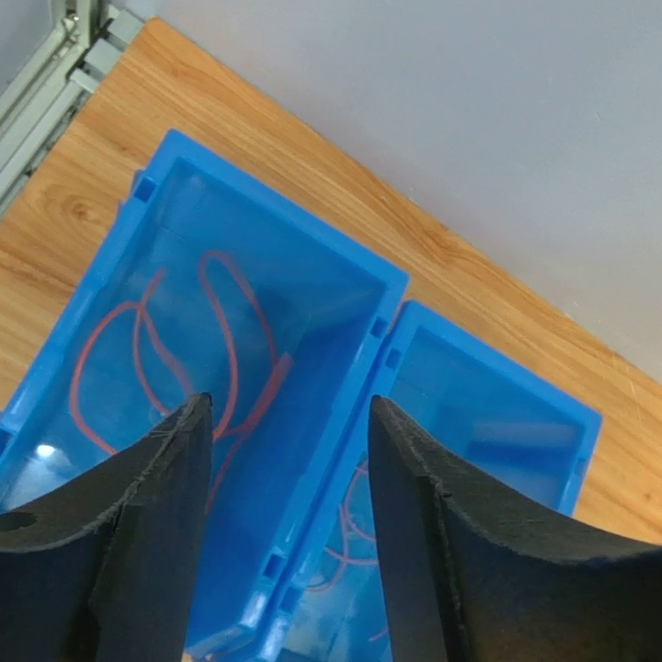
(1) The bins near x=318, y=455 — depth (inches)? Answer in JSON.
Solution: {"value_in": 12.1}
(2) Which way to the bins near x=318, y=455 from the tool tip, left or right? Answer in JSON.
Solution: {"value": "right"}
